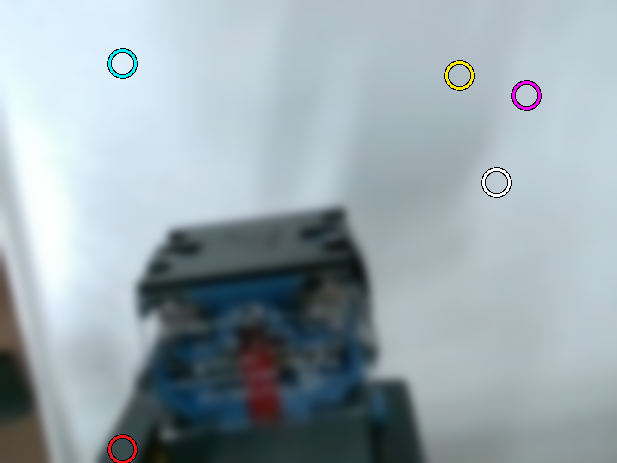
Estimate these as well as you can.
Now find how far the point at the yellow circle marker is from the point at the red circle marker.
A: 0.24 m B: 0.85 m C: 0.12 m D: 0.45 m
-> C
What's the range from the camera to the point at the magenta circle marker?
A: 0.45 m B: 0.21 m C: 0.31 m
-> B
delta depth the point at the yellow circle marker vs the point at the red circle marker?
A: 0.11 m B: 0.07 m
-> B
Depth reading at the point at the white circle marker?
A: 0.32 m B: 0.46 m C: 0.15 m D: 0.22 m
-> D
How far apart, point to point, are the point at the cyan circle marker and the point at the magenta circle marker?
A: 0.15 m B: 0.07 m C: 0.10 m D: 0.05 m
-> C
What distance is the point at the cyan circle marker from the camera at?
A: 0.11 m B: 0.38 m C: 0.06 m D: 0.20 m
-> D
